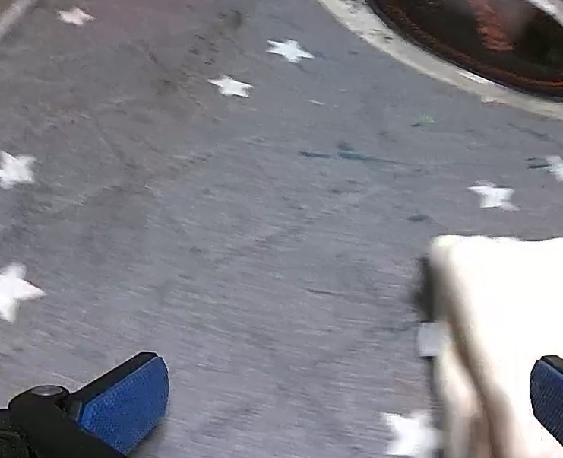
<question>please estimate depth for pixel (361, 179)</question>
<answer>27.0 cm.</answer>
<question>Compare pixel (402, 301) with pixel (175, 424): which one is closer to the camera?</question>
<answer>Pixel (175, 424).</answer>
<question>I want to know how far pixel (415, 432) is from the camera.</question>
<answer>18.5 cm.</answer>
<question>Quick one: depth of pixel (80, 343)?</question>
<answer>18.7 cm.</answer>
